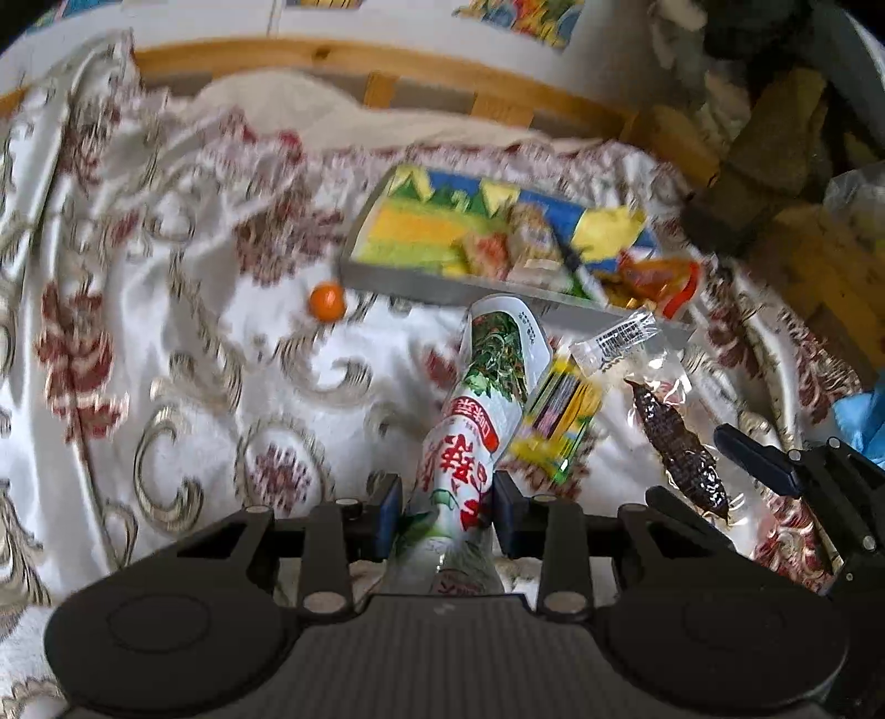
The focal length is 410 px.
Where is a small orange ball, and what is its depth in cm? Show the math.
Location: (328, 300)
Edge pixels: (307, 302), (346, 302)
Apparent span = 346 - 307 = 39 px
Real span ≈ 3.3 cm
Depth = focal length * real span / apparent span = 410 * 3.3 / 39 = 34.7 cm
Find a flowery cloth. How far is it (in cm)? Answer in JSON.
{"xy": [166, 310], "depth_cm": 24.0}
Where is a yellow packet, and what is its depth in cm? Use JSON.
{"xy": [559, 421], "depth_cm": 30.1}
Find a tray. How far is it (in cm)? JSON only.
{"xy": [443, 285], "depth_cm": 35.4}
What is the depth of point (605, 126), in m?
0.672
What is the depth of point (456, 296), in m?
0.362
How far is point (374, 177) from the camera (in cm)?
50.2
